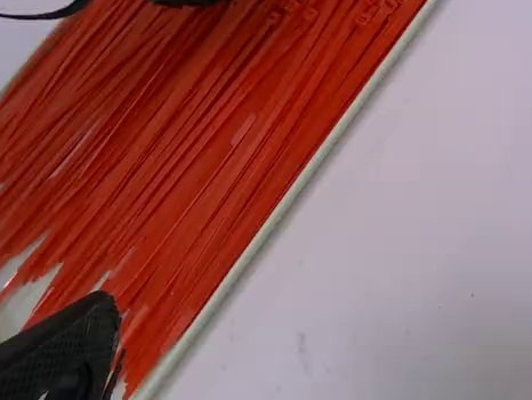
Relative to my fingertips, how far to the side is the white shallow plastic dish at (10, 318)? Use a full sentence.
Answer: Compared with the fingertips, the white shallow plastic dish at (10, 318) sits off to the side by 20 cm to the left.
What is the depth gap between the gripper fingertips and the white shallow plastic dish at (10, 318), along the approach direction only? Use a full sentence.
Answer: For the fingertips to be even with the white shallow plastic dish at (10, 318), the arm must advance 14 cm.
